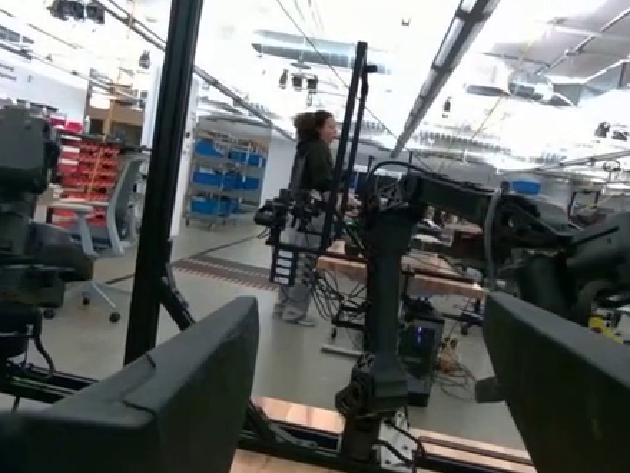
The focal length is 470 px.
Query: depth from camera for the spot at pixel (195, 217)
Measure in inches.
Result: Around 215.0 in.
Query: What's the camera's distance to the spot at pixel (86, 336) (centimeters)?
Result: Around 280.8 cm.
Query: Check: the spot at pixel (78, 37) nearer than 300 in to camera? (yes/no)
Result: Yes.
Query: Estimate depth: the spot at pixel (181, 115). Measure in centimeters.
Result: Around 68.0 cm.
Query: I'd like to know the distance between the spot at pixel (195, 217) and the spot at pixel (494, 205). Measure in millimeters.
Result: Around 5199 mm.
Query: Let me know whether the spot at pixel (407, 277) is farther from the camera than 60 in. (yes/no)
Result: Yes.
